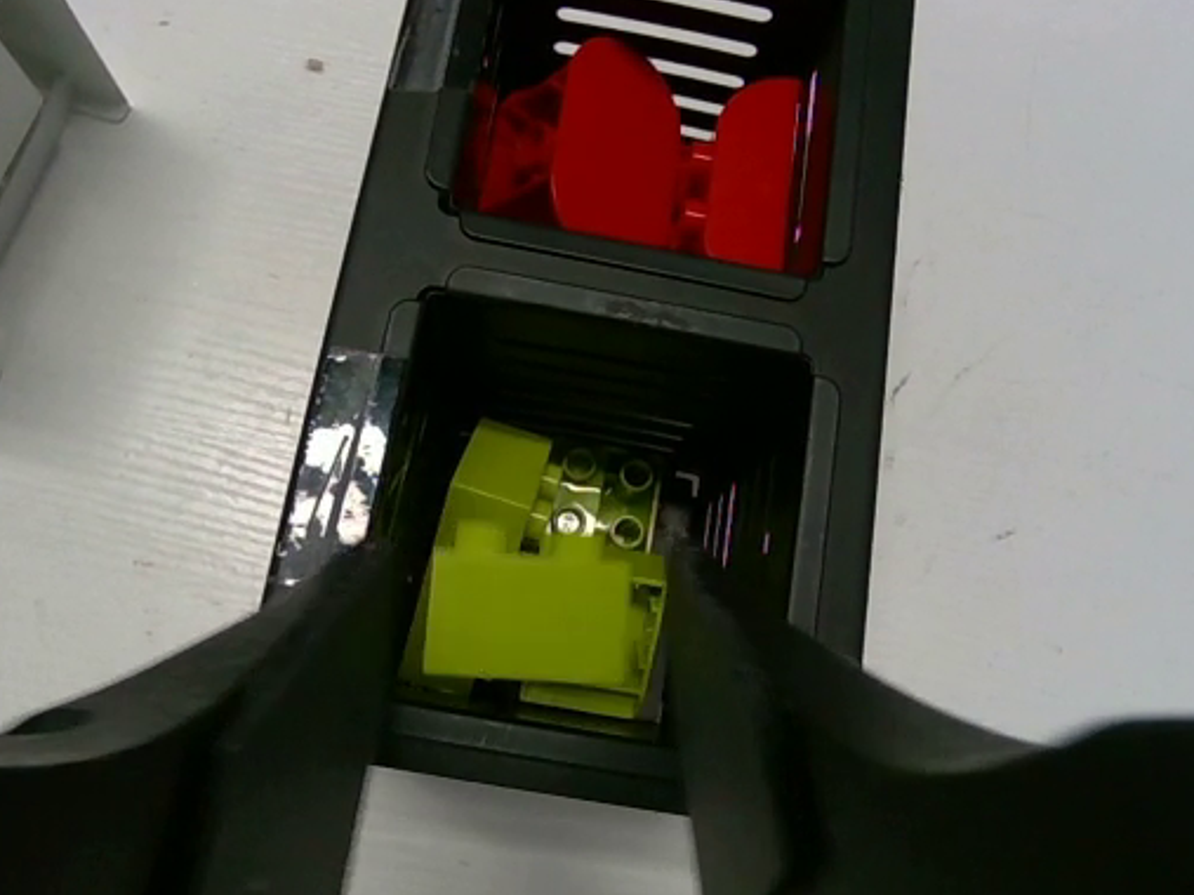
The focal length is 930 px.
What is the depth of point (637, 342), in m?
0.185
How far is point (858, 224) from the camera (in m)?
0.184
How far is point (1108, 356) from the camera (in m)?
0.329
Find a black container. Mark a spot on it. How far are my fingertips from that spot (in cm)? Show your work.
Where the fingertips would meet: at (529, 559), depth ≈ 14.9 cm
Black container: at (743, 373), depth ≈ 19.0 cm
Forward = object depth - fingertip depth = 19.0 - 14.9 = 4.1 cm
Right of the fingertips ≈ 4.2 cm
Down from the fingertips ≈ -3.4 cm
Straight-line distance = sqrt(forward^2 + right^2 + down^2) = sqrt(4.1^2 + 4.2^2 + (-3.4)^2) = 6.8 cm
